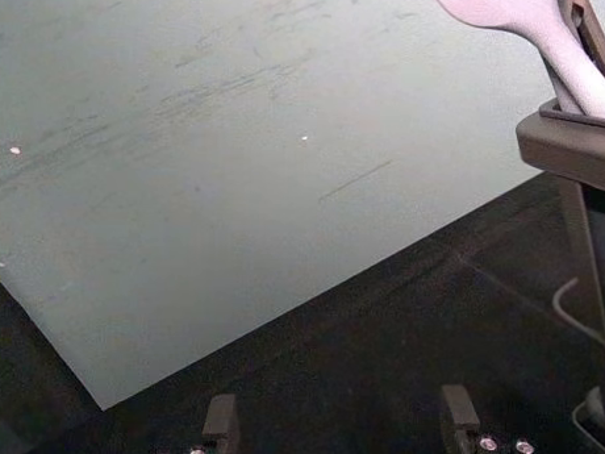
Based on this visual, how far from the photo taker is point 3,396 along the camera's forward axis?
0.595 meters

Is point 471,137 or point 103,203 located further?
point 471,137

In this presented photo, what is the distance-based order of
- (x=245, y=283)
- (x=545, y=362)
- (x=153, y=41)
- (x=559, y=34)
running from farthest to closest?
1. (x=245, y=283)
2. (x=153, y=41)
3. (x=545, y=362)
4. (x=559, y=34)

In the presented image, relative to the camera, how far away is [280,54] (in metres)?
0.643

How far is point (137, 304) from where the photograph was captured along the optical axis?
692mm

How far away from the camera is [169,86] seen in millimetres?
616

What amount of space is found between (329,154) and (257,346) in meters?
0.295

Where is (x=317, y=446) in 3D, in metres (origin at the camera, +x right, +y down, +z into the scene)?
(0.012, 0.172, 0.413)

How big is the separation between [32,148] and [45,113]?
0.139ft

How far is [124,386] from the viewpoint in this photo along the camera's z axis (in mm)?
722

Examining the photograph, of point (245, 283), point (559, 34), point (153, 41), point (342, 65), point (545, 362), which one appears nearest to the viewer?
point (559, 34)

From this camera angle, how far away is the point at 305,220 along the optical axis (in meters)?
0.728

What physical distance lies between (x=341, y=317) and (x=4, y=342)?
38.3 cm

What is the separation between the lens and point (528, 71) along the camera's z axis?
759 millimetres

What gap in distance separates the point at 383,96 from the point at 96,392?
557 millimetres

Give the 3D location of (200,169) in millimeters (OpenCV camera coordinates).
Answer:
(-129, -74, 660)

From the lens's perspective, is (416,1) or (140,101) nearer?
(140,101)

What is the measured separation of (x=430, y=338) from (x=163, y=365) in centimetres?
41.8

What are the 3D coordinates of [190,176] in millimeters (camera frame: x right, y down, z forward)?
(-142, -64, 660)

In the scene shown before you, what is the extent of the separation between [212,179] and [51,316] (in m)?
0.263

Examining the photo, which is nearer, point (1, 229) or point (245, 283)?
point (1, 229)

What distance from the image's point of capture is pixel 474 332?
1.477ft

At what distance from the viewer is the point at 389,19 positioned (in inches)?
26.35
